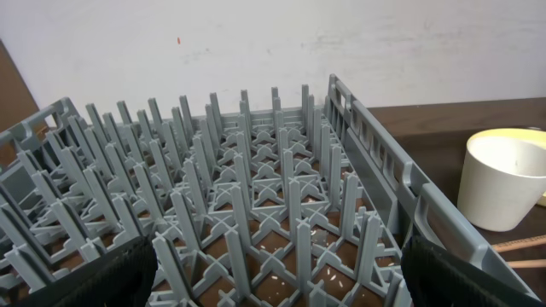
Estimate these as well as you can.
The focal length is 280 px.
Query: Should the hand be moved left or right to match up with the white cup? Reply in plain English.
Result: For the white cup, it's right.
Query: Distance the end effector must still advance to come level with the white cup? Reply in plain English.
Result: 15.5 cm from the fingertips.
